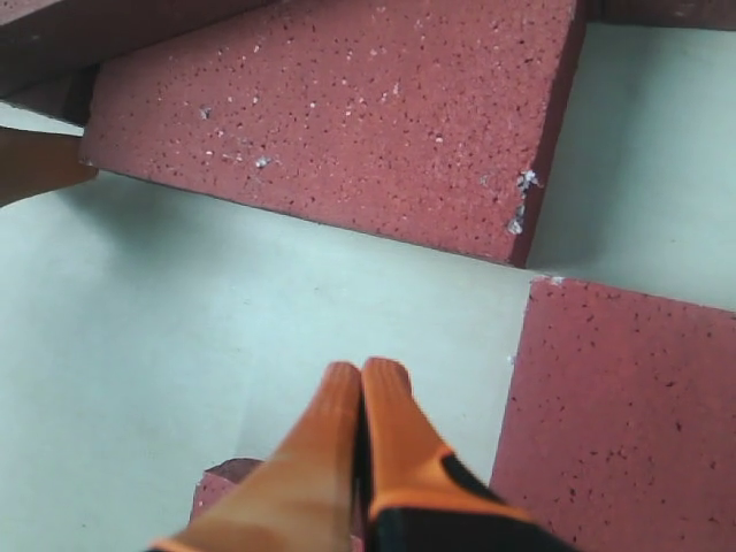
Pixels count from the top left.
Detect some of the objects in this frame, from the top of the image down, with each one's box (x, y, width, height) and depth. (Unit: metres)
1. red speckled block: [83, 0, 501, 264]; 0.235 m
2. red speckled block: [0, 0, 264, 98]; 0.274 m
3. red speckled block: [2, 67, 96, 59]; 0.317 m
4. red speckled block: [492, 279, 244, 273]; 0.200 m
5. red speckled block: [190, 458, 173, 94]; 0.256 m

